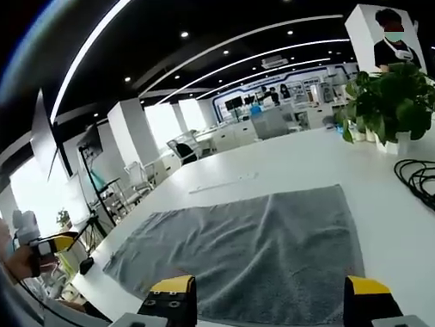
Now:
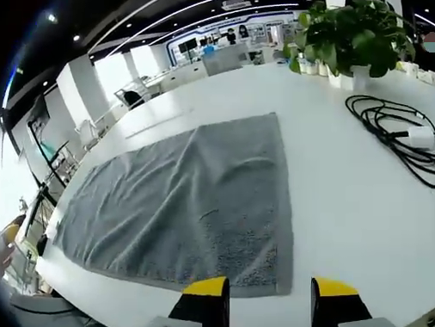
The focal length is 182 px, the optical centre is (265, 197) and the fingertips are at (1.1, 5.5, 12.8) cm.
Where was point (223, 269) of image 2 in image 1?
[315, 312]
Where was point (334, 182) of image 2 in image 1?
[393, 242]
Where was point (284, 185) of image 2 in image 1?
[357, 247]
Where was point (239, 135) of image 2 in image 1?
[312, 205]
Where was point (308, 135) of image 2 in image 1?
[369, 204]
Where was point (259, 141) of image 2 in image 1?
[331, 211]
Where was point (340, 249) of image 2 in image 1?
[399, 290]
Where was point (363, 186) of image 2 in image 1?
[413, 243]
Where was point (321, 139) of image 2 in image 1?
[380, 208]
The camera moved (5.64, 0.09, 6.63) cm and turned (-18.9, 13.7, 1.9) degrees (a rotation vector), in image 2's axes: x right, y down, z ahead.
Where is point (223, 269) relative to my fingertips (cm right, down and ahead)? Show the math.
Match in image 1: (315, 312)
Lens distortion: too large to triangulate
Depth ≈ 16.7 cm
Right of the camera ≈ -4.3 cm
Down from the camera ≈ 7.2 cm
From the fingertips = (right, down, depth) - fingertips = (-4.3, 7.2, 16.7) - (1.1, 5.5, 12.8) = (-5.4, 1.7, 3.9) cm
If I closed now, would that point be between the fingertips? no
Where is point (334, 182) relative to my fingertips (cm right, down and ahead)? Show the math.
Match in image 1: (393, 242)
Lens distortion: too large to triangulate
Depth ≈ 21.7 cm
Right of the camera ≈ 8.7 cm
Down from the camera ≈ -2.0 cm
From the fingertips = (right, down, depth) - fingertips = (8.7, -2.0, 21.7) - (1.1, 5.5, 12.8) = (7.6, -7.5, 8.9) cm
If I closed now, would that point be between the fingertips? no
